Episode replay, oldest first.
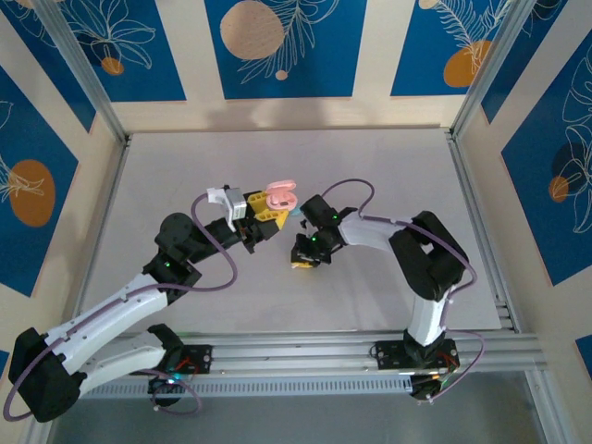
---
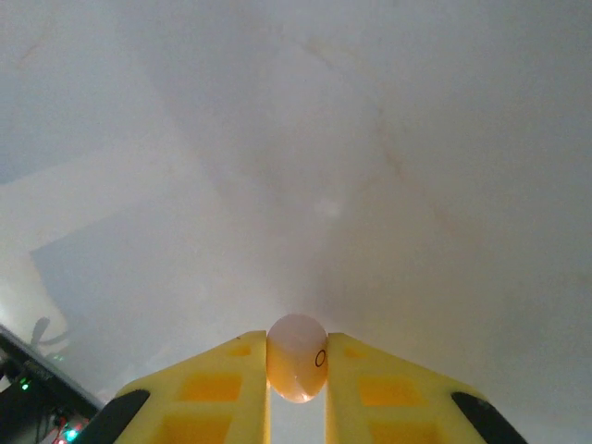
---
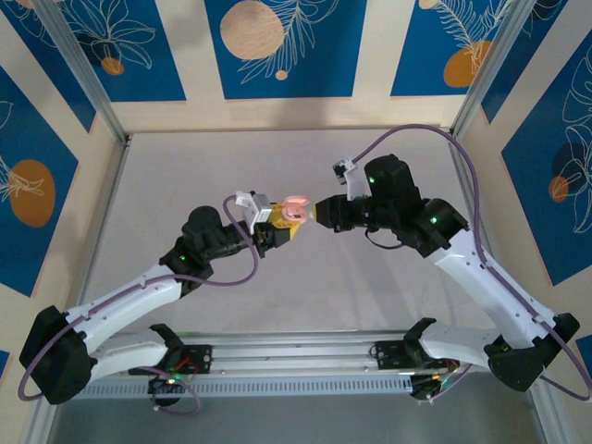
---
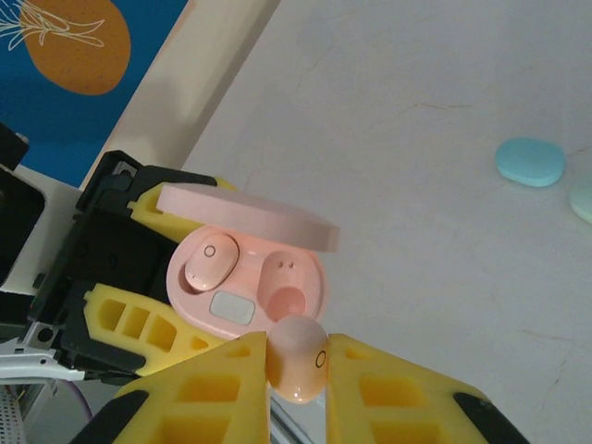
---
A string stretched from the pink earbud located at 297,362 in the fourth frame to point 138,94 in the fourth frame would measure 71 cm.
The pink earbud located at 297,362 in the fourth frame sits 8 cm from the camera.
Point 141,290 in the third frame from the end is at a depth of 16 cm.
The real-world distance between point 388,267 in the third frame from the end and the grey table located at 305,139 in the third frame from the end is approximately 3 cm.
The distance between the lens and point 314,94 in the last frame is 58 cm.
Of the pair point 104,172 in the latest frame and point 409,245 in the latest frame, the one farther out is point 409,245 in the latest frame.
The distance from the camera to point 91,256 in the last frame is 16 cm.
